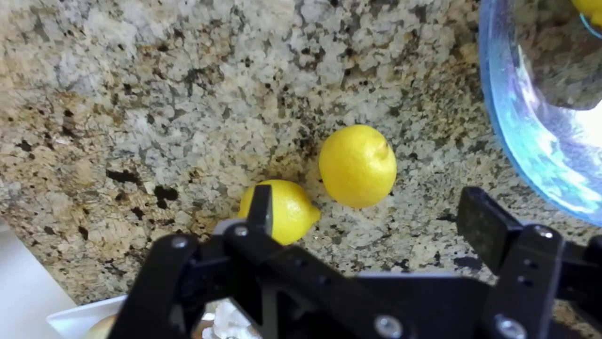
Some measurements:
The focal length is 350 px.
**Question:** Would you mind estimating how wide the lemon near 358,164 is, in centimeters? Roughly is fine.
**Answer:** Roughly 6 centimeters.

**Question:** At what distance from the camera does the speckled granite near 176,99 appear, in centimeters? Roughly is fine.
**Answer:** The depth is 29 centimeters.

